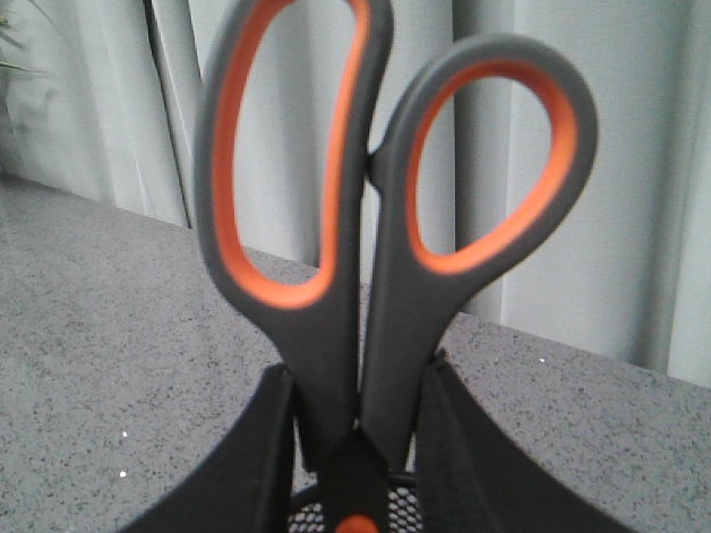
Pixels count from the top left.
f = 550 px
What distance is the surface at (52, 319) from the camera at in cm? Reply in plain English.
Answer: That's 46.2 centimeters.
Which is further into the scene, the surface at (516, 352) or the surface at (574, 156)? Reply in plain English.
Answer: That would be the surface at (516, 352).
Is the surface at (151, 88) nearer the camera than the surface at (512, 484), or is it the reverse? Reply in plain English.
Answer: The surface at (512, 484), by the look of it.
From the camera's point of view, is the surface at (25, 492) more than 10 centimeters away? (Y/N)
Answer: Y
The surface at (104, 496) is how far from the camera in cm? Reply in plain English.
Answer: It's about 29.5 centimeters away.
Report the point-to-point distance between the surface at (516, 352) and the surface at (574, 156). Use cm. Reply in plain English.
Answer: About 31.4 centimeters.
